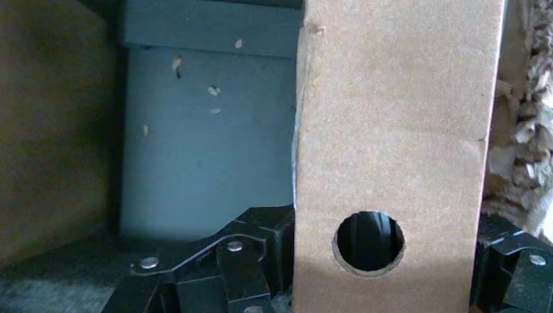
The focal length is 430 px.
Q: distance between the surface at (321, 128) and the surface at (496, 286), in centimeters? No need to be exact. Close to 6 centimeters.
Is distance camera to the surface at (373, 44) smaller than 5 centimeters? No.
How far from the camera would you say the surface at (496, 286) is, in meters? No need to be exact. About 0.11 meters from the camera.
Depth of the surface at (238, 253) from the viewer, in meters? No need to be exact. Somewhere near 0.11 meters.
